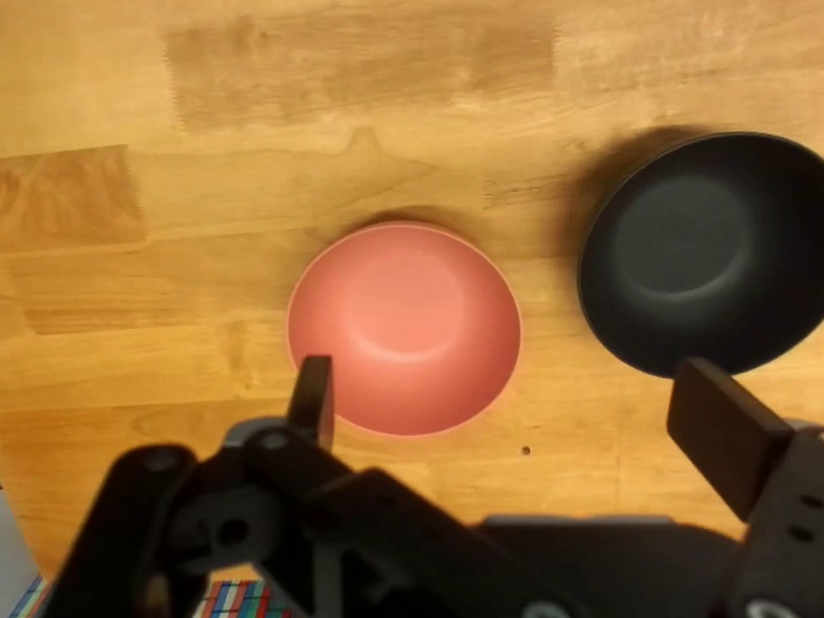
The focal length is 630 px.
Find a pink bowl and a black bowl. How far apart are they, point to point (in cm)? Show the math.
Pink bowl: pixel (403, 326), depth: about 52.5 cm
Black bowl: pixel (721, 249), depth: about 47.9 cm
Difference in the image plane: about 24.7 cm
Depth difference = 52.5 - 47.9 = 4.6 cm
Straight-line distance = sqrt(difference in the image plane^2 + depth difference^2) = sqrt(24.7^2 + 4.6^2) = 25.1 cm
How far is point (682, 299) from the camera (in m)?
0.495
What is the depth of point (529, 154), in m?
0.464
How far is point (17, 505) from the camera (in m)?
0.654
